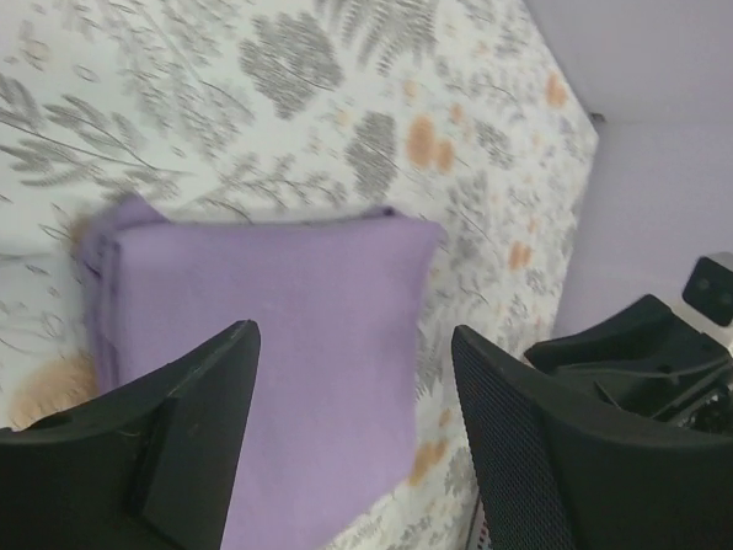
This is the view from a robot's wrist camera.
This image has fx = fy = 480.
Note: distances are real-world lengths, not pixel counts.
> What distance is there between the spot at pixel (433, 15) and the spot at pixel (605, 235)? Round it.
approximately 22 in
> how far away is the spot at pixel (376, 57) from the camera in this shot
Round it.
approximately 12 in
> I'd like the distance from the camera to the spot at pixel (84, 196). Round it.
approximately 7 in
